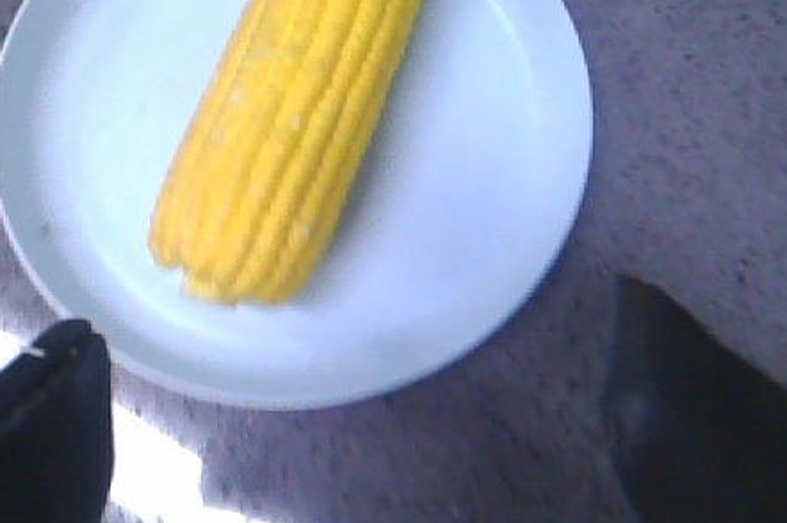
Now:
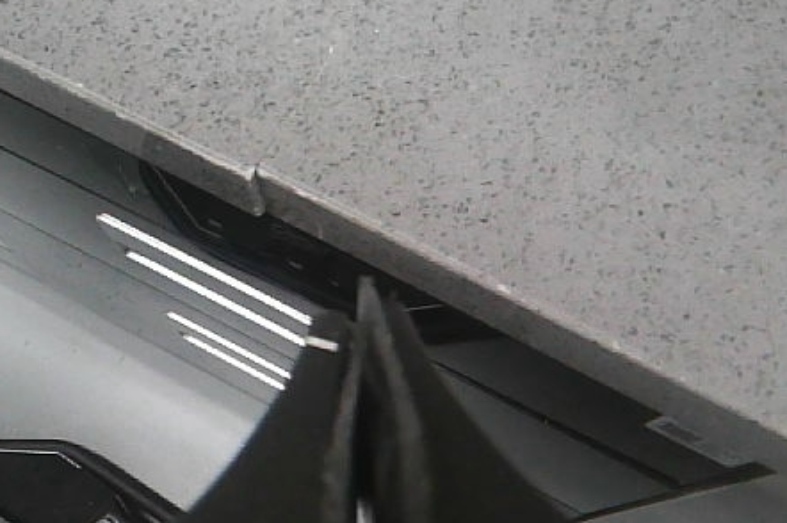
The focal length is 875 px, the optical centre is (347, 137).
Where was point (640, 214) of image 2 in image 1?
out of view
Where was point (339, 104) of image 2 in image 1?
out of view
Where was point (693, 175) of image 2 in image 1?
out of view
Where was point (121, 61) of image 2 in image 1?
out of view
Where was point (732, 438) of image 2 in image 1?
out of view
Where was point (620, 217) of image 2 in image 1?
out of view
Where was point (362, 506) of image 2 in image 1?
on the gripper
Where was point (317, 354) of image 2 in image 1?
on the gripper
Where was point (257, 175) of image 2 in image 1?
out of view
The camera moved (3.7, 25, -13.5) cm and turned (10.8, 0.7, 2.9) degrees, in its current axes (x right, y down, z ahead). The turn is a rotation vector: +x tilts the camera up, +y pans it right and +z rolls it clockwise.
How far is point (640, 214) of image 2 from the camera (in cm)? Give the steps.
In image 1: out of view, so can't triangulate
Depth by eye ~ 30.8 cm
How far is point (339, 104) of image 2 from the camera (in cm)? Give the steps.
In image 1: out of view, so can't triangulate
Depth by eye ~ 32.8 cm
